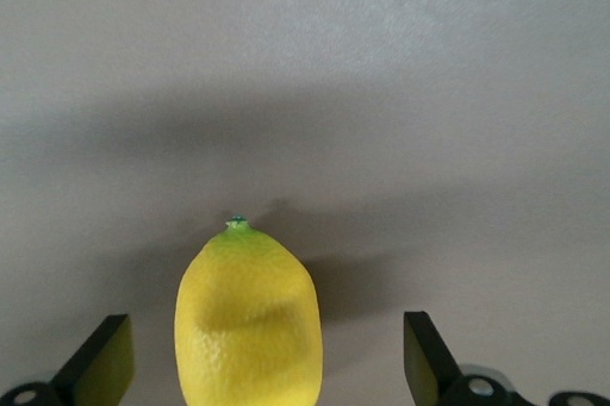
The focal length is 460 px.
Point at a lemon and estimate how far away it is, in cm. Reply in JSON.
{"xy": [247, 322], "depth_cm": 16.2}
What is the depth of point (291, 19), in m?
0.19
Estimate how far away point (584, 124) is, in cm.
19.6
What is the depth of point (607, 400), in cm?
9.6
